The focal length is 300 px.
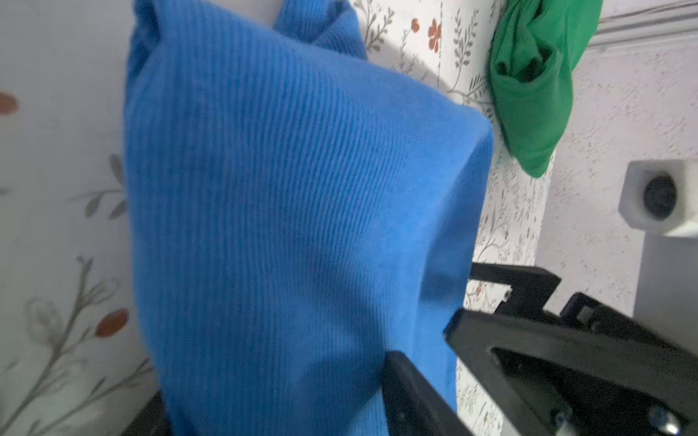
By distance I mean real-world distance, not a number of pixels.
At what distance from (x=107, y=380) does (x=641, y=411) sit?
17.4 cm

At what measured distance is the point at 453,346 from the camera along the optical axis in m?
0.14

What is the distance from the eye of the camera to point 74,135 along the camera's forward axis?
5.5 centimetres

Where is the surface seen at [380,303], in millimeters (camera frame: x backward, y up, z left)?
(-102, -26, -9)

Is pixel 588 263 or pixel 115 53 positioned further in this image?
pixel 588 263

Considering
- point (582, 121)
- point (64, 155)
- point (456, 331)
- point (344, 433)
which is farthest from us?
point (582, 121)

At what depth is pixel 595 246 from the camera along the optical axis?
595mm

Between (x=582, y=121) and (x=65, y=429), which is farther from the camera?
(x=582, y=121)

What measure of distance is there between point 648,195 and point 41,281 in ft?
0.81

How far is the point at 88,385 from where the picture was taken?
0.218 feet

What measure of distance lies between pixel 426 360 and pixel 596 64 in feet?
2.23

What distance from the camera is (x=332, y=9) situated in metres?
0.10

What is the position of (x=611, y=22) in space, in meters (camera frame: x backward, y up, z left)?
(-0.572, 0.312, -0.433)

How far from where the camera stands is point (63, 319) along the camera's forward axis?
60 millimetres

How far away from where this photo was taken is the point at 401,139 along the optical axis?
98 millimetres

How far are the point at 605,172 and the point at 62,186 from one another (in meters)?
0.73

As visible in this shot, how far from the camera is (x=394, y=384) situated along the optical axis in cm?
9.1

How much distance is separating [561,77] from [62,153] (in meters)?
0.32

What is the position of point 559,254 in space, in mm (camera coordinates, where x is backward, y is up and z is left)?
(-622, -58, -370)

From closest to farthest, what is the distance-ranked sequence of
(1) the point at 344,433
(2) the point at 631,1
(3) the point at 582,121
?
(1) the point at 344,433 < (2) the point at 631,1 < (3) the point at 582,121

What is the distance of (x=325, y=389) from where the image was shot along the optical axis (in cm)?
8.9

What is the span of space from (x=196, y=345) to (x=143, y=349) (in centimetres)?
2.5

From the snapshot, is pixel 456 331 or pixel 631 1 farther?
pixel 631 1
